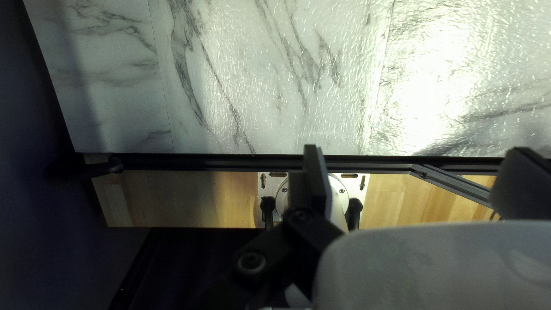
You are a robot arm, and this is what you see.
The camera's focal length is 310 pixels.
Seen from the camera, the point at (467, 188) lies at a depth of 0.418 meters.
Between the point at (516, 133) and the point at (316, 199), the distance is 0.514 meters.
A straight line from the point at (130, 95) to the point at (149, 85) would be 0.033 meters long.
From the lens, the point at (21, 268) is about 0.436 meters away.
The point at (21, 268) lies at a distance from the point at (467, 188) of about 0.632 meters.
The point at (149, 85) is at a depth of 0.444 meters.
